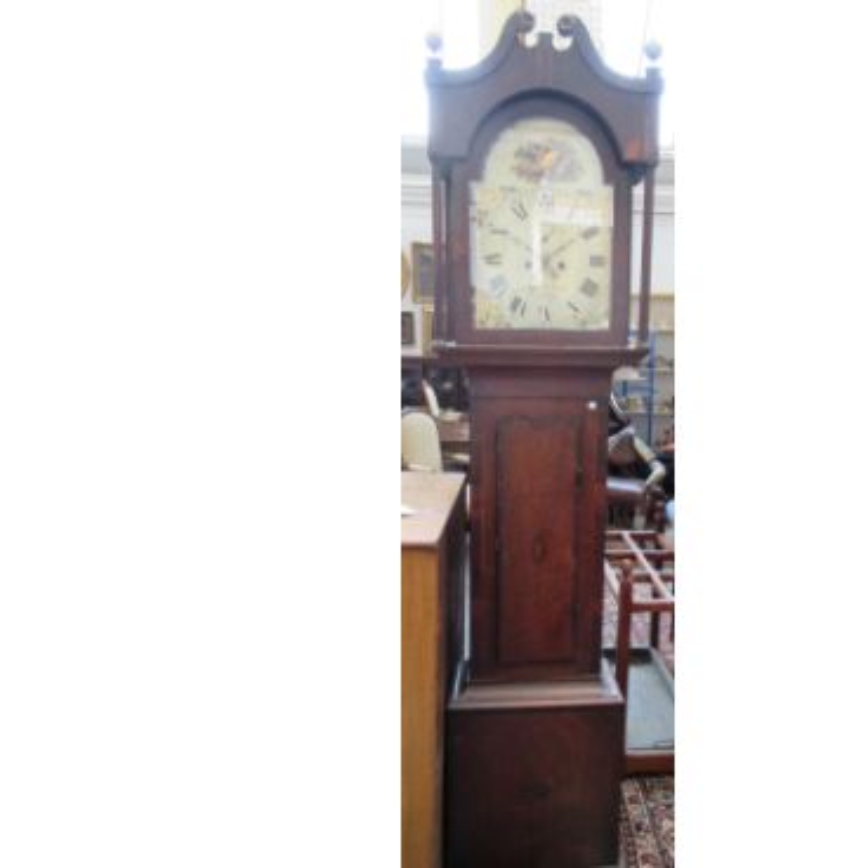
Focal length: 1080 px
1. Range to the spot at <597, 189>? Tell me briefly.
The depth of the spot at <597, 189> is 8.4 ft.
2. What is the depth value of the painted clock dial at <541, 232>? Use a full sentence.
The painted clock dial at <541, 232> has a depth from the camera of 8.4 ft.
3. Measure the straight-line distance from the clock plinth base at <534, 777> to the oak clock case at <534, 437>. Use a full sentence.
A string stretched from the clock plinth base at <534, 777> to the oak clock case at <534, 437> would measure 2.8 ft.
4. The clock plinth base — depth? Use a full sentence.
The camera is separated from the clock plinth base by 9.0 ft.
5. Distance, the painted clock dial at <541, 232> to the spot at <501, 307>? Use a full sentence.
A straight line from the painted clock dial at <541, 232> to the spot at <501, 307> would be 0.7 ft long.
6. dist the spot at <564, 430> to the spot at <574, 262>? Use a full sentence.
As the crow flies, the spot at <564, 430> to the spot at <574, 262> is 1.4 ft.
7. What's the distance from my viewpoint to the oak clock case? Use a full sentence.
Seen from the camera, the oak clock case lies at a depth of 8.9 ft.
